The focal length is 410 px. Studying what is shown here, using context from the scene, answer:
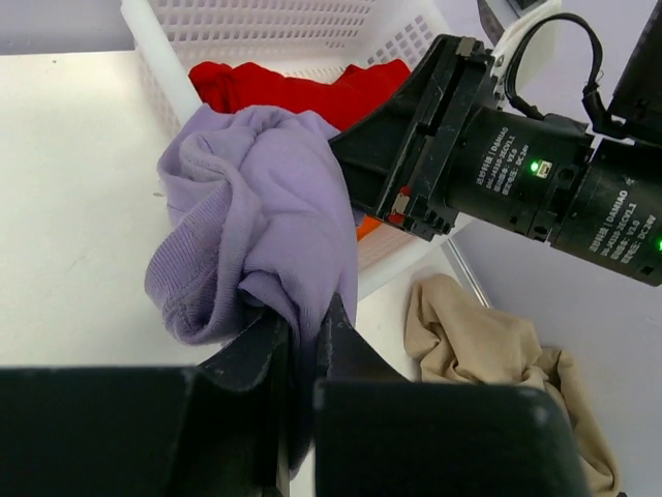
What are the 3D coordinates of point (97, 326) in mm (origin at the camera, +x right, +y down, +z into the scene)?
(-142, 46, 246)

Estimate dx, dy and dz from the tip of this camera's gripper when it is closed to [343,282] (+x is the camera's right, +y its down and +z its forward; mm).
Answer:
(11, -7, -11)

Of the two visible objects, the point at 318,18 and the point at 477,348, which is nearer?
the point at 477,348

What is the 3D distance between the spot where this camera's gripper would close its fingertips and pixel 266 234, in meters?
0.035

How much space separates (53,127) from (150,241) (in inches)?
3.86

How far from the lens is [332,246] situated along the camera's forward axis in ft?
0.444

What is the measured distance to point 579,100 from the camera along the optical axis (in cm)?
40.3

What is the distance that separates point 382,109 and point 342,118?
14.0 cm

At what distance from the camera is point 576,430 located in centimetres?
41.7

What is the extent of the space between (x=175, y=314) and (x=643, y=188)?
18.7cm

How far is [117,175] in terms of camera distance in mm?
283

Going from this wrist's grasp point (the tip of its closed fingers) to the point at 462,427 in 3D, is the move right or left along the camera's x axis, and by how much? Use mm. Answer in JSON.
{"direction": "right", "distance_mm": 16}

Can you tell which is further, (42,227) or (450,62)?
(42,227)

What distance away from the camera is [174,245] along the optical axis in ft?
0.416

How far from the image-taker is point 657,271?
0.558ft

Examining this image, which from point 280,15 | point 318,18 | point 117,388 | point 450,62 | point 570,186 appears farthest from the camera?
point 318,18

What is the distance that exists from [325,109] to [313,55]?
0.460ft

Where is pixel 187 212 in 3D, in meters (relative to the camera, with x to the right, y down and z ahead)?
(-0.047, -0.013, 0.133)

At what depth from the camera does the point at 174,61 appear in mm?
262

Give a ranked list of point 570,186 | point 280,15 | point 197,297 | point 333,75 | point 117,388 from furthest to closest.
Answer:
point 333,75, point 280,15, point 570,186, point 197,297, point 117,388

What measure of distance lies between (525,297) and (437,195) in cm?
38.7

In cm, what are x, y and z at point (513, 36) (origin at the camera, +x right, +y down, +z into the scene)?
(9.2, -10.8, 20.1)

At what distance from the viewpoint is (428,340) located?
1.230ft

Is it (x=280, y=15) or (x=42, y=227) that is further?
(x=280, y=15)

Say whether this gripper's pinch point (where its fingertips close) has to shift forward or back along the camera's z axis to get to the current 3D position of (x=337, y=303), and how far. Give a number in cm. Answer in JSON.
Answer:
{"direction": "back", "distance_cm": 2.2}

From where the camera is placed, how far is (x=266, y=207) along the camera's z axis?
13.8 cm

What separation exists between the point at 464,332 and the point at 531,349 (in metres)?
0.076
